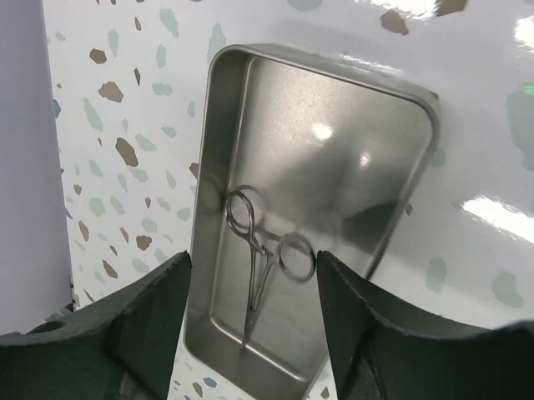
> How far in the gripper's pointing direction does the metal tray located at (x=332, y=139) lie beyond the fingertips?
The forward distance from the fingertips along the tool axis to the metal tray is 36 millimeters.
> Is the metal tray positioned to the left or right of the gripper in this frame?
Aligning the TCP with the metal tray requires a shift to the right.
